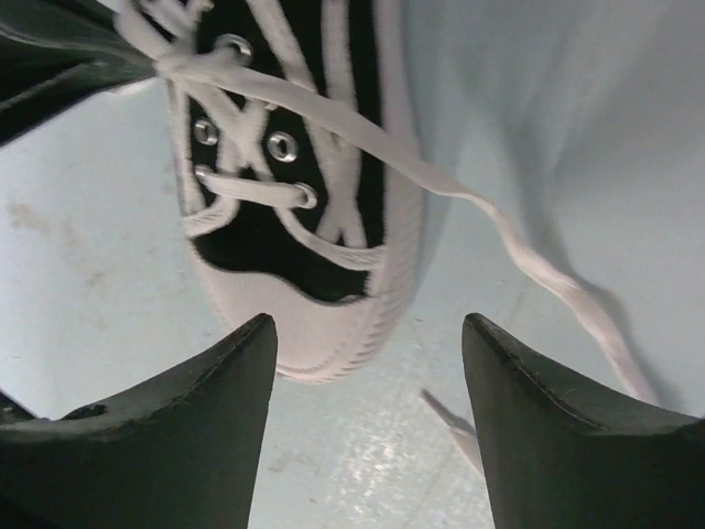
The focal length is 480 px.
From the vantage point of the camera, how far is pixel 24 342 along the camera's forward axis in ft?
1.10

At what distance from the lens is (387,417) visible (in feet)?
0.72

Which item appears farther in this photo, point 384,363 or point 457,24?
point 384,363

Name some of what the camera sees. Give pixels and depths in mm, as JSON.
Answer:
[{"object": "toe cap", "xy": [323, 331], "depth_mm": 169}]

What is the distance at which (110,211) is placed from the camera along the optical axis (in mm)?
256

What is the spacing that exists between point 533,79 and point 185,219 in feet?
0.43

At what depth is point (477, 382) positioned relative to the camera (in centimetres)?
12.5

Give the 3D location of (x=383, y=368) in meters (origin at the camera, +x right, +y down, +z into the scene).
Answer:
(0.014, 0.046, 0.211)

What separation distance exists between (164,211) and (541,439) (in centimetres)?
21.2

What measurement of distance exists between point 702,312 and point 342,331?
0.392 ft

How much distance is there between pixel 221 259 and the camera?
179 mm

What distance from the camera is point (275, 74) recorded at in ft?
0.40

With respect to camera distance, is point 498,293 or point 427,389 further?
point 427,389

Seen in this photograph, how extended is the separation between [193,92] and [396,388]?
0.14 metres

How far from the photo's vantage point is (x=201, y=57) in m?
0.12

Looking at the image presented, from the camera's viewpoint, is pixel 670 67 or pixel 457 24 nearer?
pixel 670 67

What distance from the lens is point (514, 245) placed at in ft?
0.56

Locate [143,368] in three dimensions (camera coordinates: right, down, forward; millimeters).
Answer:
(-125, 62, 287)
